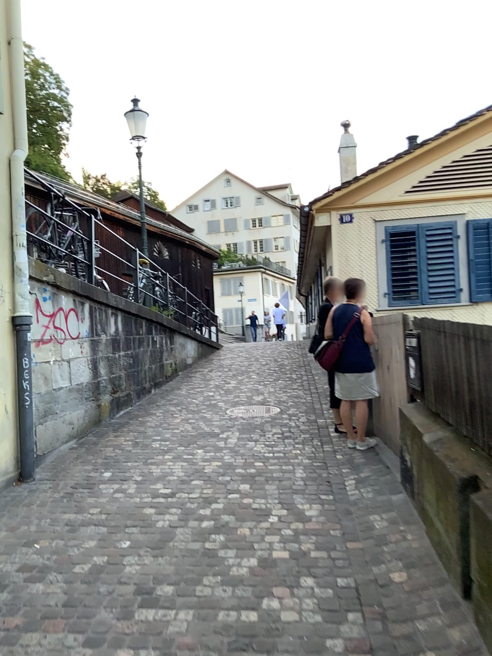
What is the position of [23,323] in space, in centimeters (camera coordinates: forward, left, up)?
(454, 185, -2)

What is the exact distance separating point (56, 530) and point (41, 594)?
30.4 inches

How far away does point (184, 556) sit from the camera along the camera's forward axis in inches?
121

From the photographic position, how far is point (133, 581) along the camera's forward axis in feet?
9.20

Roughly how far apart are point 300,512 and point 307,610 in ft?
3.62

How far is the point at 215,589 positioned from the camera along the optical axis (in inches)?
107

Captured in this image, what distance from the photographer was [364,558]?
2943 mm

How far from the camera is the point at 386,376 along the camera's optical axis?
4516 millimetres

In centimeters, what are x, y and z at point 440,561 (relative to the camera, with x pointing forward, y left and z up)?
(277, -100, -122)

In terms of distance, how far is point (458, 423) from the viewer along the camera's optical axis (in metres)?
2.88

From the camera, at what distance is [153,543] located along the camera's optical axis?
323 centimetres

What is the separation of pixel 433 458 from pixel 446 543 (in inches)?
16.1

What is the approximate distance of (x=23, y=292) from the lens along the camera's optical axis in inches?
179

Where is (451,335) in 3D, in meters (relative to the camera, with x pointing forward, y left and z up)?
(2.88, -1.09, -0.08)

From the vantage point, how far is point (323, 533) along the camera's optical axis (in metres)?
3.30
